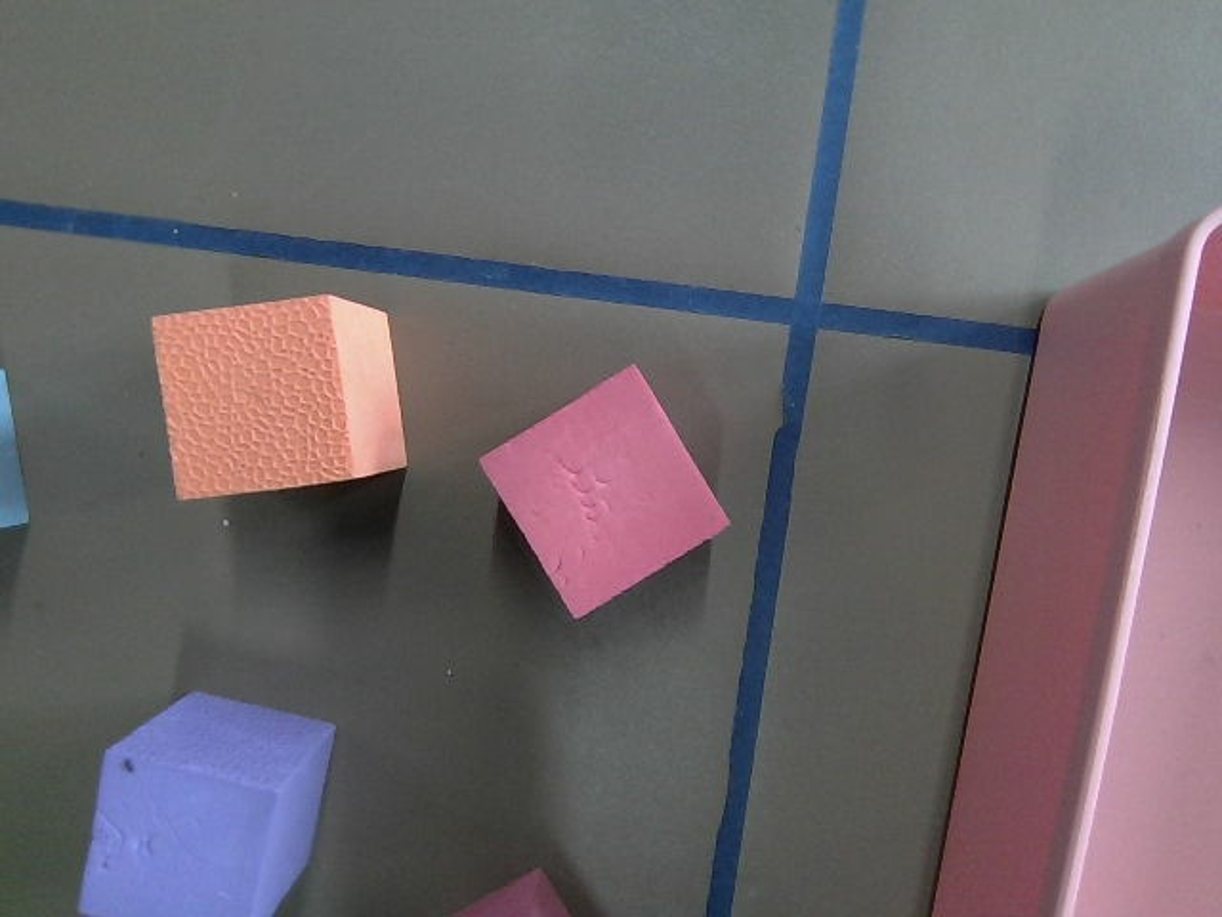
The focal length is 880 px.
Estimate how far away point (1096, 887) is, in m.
0.349
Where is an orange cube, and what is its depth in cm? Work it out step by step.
Position in the image: (277, 390)
Edges: (165, 409), (395, 379)
Size in pixels = √((395 - 165)² + (409 - 379)²) = 232 px
Real size ≈ 8.0 cm
Depth = focal length × real size / size in pixels = 880 × 8.0 / 232 = 30.3 cm
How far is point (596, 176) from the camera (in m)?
0.336
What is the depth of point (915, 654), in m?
0.345
